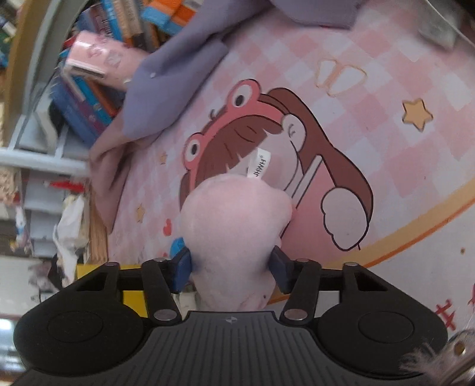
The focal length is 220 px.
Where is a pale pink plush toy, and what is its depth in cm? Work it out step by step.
Pixel: (234, 217)
Endpoints: (182, 235), (271, 251)
Apparent size = sqrt((271 - 182)^2 + (251 - 235)^2) = 90 px
True size: about 5.5 cm
Depth = focal length * true size / apparent size = 220 * 5.5 / 90 = 13.4 cm
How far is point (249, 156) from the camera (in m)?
0.215
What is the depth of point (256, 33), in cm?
22.6
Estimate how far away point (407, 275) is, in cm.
10.6
